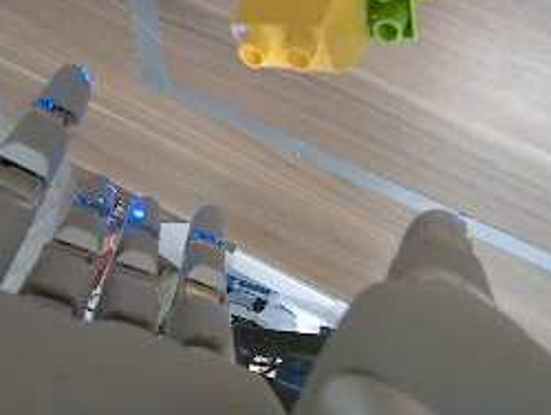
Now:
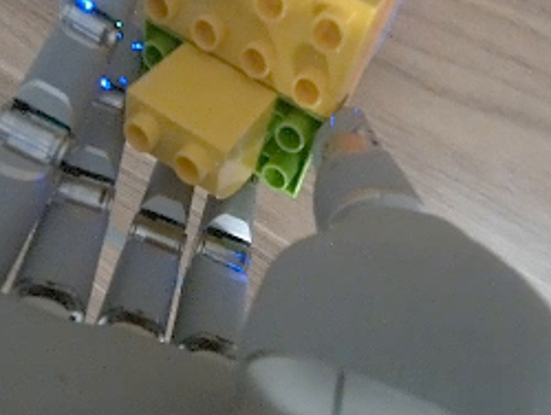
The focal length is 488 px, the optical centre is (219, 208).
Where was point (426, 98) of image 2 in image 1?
out of view
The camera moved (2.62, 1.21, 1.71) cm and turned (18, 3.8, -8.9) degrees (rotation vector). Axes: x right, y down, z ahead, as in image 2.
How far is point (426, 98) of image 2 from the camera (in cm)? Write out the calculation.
Same point in image 1: out of view, so can't triangulate
Depth ~ 16.8 cm
